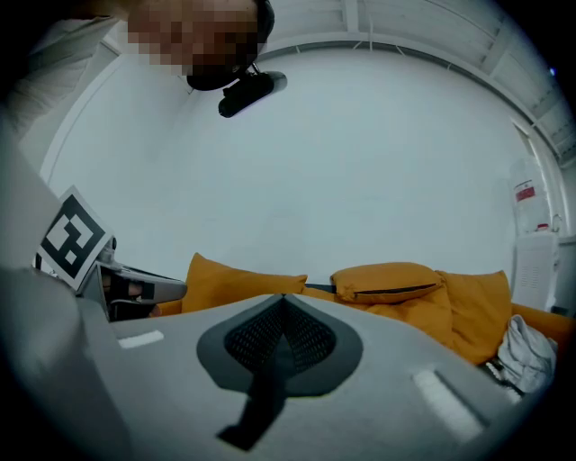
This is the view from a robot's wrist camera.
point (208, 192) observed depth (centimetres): 74.0
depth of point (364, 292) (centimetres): 32.0
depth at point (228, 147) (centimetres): 75.2
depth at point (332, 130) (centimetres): 57.7
